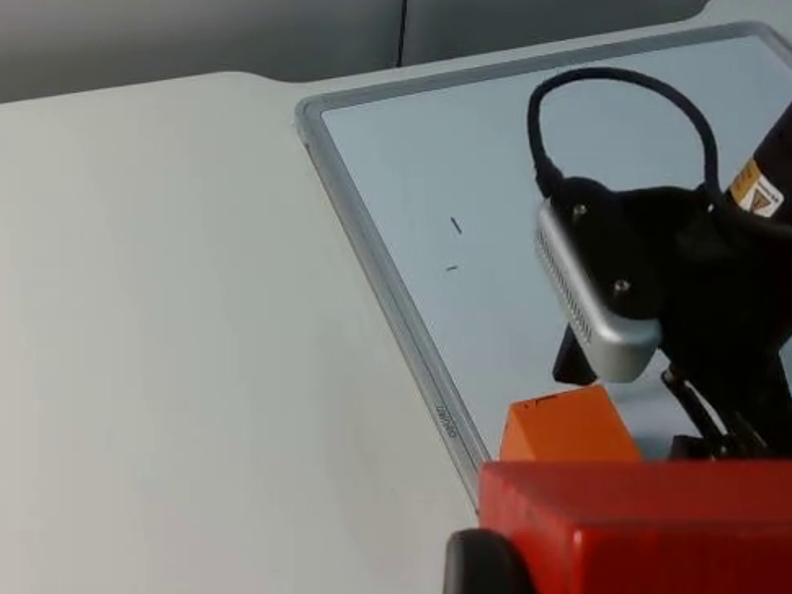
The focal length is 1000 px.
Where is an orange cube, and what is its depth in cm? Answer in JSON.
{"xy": [569, 429], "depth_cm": 48.4}
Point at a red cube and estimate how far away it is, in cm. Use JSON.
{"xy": [671, 557], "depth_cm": 9.9}
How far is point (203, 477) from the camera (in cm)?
52.9
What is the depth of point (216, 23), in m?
0.802
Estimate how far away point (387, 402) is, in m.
0.565
